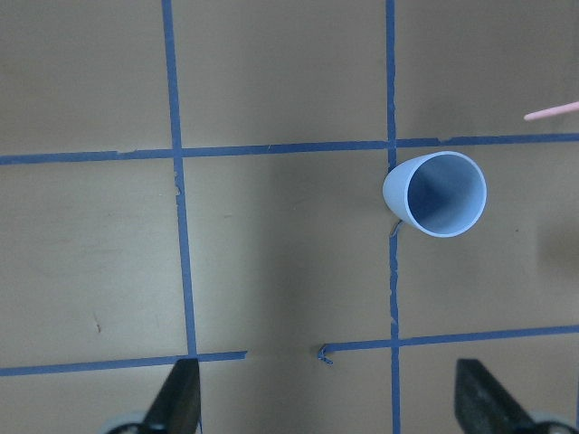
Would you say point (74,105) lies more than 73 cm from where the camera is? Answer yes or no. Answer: No.
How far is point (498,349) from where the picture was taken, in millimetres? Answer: Somewhere near 515 mm.
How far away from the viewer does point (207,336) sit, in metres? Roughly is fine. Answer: Close to 0.49 m.
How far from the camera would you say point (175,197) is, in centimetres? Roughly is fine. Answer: Maybe 46 cm.
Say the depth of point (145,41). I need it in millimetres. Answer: Maybe 443 mm.
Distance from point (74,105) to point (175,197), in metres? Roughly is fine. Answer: About 0.14 m.
